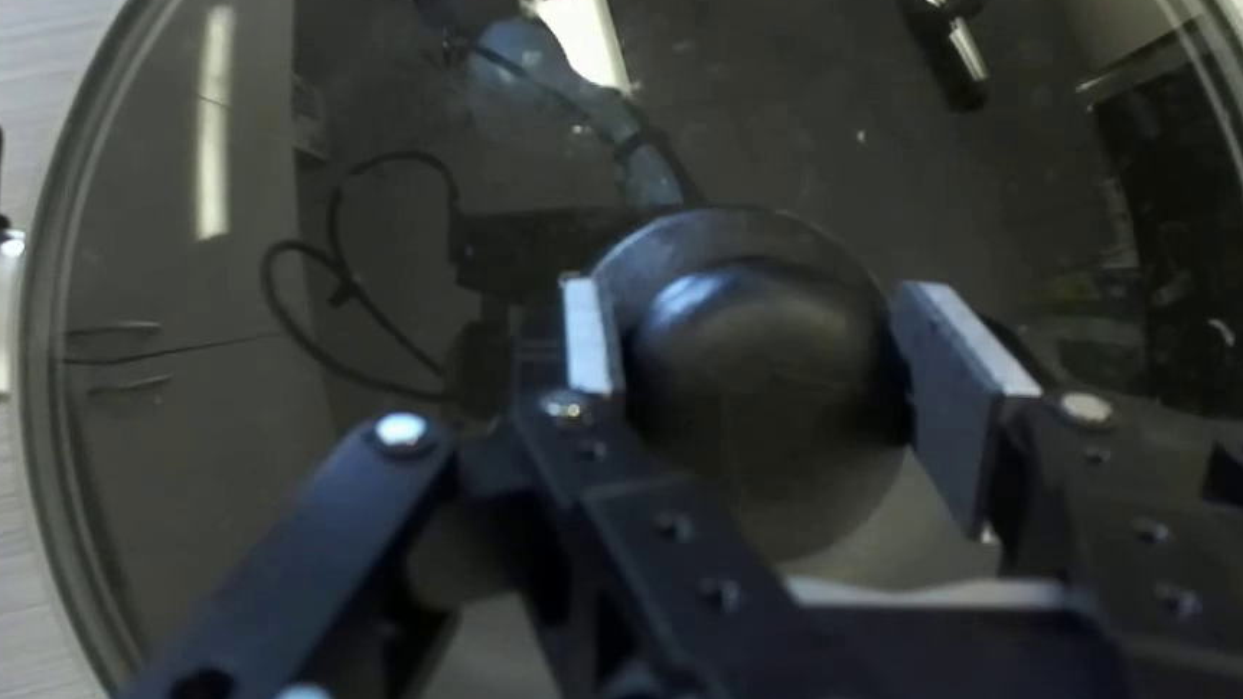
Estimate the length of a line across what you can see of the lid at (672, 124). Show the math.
Real span ≈ 23.3 cm
Endpoints: (34, 266), (1225, 2)
Apparent span = √((1225 − 34)² + (266 − 2)²) = 1220 px
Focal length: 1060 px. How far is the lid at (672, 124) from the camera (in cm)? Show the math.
Depth = focal length × real span ÷ apparent span = 1060 × 23.3 ÷ 1220 = 20.2 cm
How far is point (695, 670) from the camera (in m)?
0.080
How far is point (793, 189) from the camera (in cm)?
20.7
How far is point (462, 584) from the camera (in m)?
0.115
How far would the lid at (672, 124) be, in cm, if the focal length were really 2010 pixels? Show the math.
Depth = focal length × real span ÷ apparent span = 2010 × 23.3 ÷ 1220 = 38.4 cm
